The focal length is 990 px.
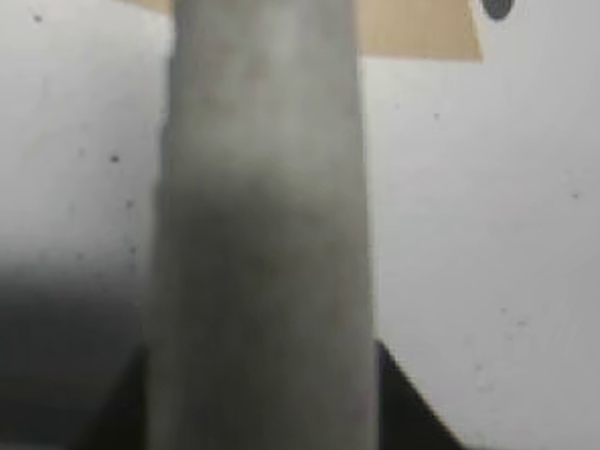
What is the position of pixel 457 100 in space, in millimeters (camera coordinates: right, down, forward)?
(22, -18, 143)

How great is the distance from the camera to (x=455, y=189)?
144 millimetres

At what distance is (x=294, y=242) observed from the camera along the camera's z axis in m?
0.089

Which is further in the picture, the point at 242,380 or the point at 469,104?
the point at 469,104

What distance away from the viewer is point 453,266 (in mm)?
145

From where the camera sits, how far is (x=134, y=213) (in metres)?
0.138

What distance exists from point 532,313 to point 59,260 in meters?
0.069

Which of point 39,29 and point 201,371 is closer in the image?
point 201,371

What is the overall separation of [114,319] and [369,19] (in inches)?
2.18

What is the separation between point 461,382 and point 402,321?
13 mm

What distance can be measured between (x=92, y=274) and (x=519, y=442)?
0.221 feet

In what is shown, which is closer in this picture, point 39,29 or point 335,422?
point 335,422

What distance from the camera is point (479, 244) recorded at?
0.145 m

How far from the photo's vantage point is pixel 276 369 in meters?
0.086

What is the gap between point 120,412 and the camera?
3.94 inches

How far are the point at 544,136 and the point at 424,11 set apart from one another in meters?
0.025

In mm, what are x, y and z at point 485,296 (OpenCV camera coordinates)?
(27, 11, 146)

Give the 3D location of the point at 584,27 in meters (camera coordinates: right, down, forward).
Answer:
(0.041, -0.028, 0.145)

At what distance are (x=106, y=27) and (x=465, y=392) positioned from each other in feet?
0.240

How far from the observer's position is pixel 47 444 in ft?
0.468

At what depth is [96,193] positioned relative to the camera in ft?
0.450
